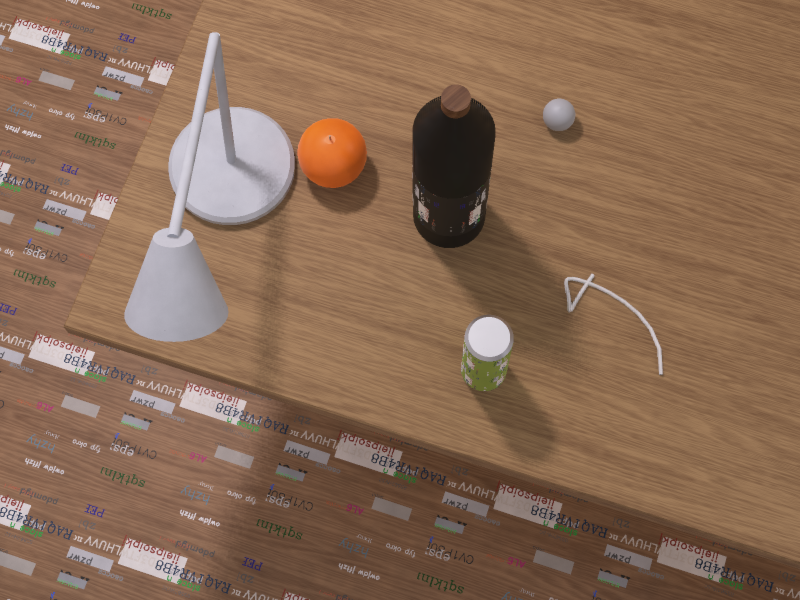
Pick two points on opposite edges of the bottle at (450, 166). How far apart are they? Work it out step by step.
Real span: about 8.5 cm
Opposite edges: (412, 166), (491, 166)
Span in pixels = 491 - 412 = 79 px
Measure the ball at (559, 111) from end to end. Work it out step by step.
Real span: about 3.7 cm
Opposite edges: (559, 99), (559, 130)
Span in pixels = 130 - 99 = 31 px
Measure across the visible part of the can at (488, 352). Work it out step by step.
Real span: about 5.0 cm
Opposite edges: (463, 349), (509, 356)
Span in pixels = sqrt((509 - 463)^2 + (356 - 349)^2) = 47 px
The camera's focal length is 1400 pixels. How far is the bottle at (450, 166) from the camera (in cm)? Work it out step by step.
Depth = focal length * real span / span in pixels = 1400 * 8.5 / 79 = 150.6 cm
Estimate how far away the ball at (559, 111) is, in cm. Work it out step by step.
Depth = focal length * real span / span in pixels = 1400 * 3.7 / 31 = 167.1 cm
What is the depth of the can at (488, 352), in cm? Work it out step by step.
Depth = focal length * real span / span in pixels = 1400 * 5.0 / 47 = 148.9 cm
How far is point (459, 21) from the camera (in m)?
1.778
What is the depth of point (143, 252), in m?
1.684
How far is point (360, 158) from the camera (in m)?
1.659
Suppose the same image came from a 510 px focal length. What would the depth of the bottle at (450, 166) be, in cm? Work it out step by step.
Depth = focal length * real span / span in pixels = 510 * 8.5 / 79 = 54.9 cm
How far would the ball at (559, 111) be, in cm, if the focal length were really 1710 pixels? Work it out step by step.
Depth = focal length * real span / span in pixels = 1710 * 3.7 / 31 = 204.1 cm
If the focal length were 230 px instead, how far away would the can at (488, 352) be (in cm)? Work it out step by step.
Depth = focal length * real span / span in pixels = 230 * 5.0 / 47 = 24.5 cm
